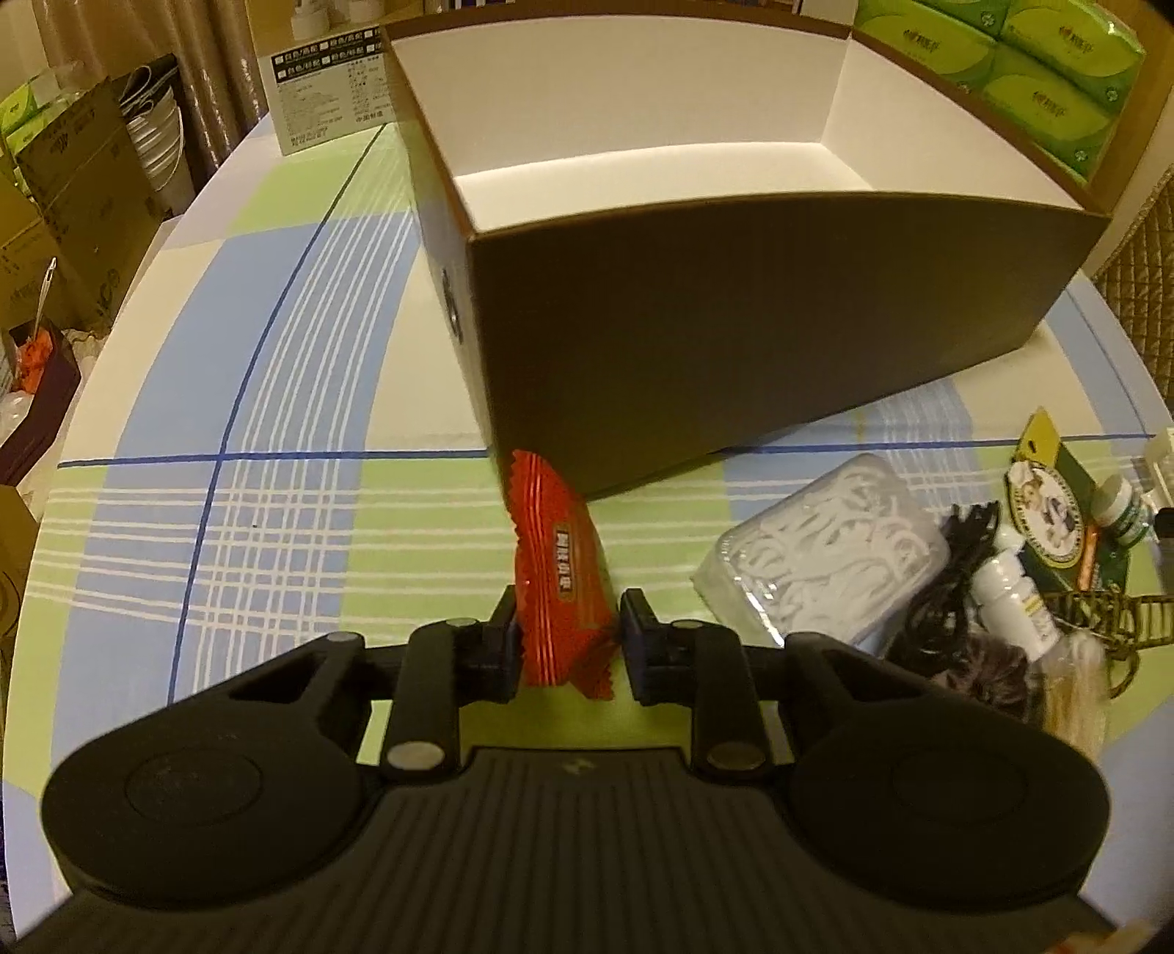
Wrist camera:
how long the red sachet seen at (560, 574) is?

roughly 4.8 centimetres

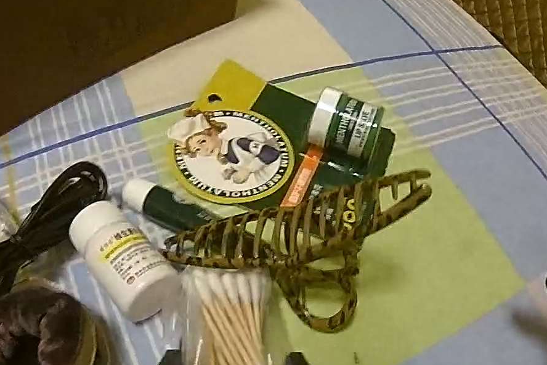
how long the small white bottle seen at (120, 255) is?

roughly 5.2 centimetres

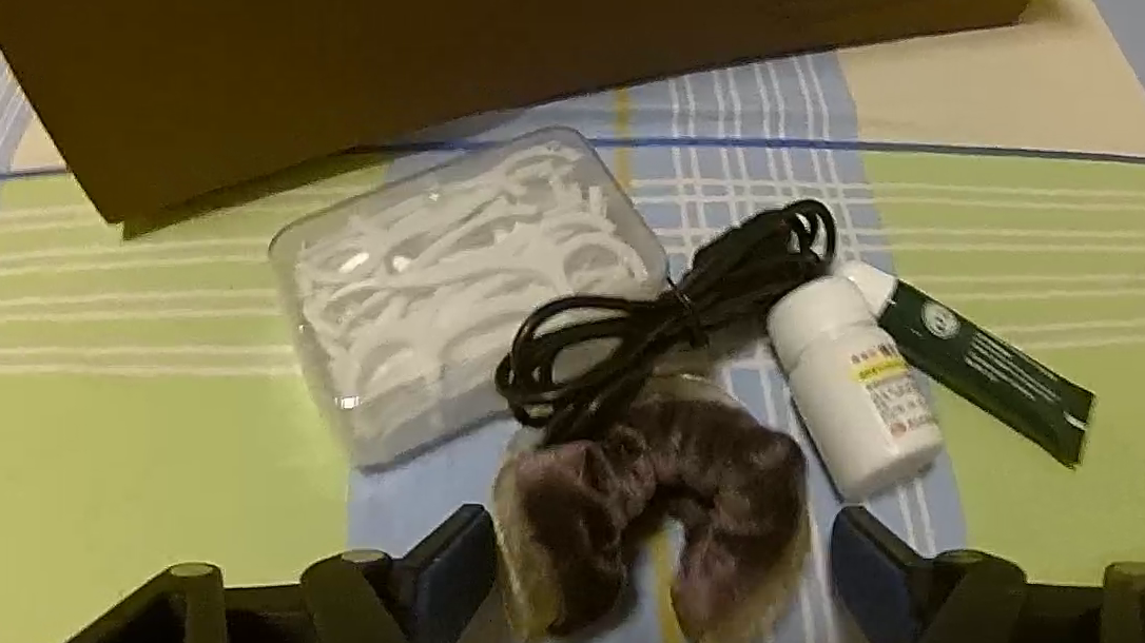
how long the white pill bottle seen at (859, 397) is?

roughly 4.9 centimetres

